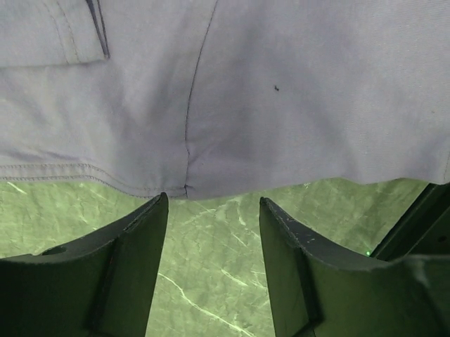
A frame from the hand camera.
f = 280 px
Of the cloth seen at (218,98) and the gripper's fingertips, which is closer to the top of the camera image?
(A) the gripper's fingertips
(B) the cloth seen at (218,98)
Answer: B
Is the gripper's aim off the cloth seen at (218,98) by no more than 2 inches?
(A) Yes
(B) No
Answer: A
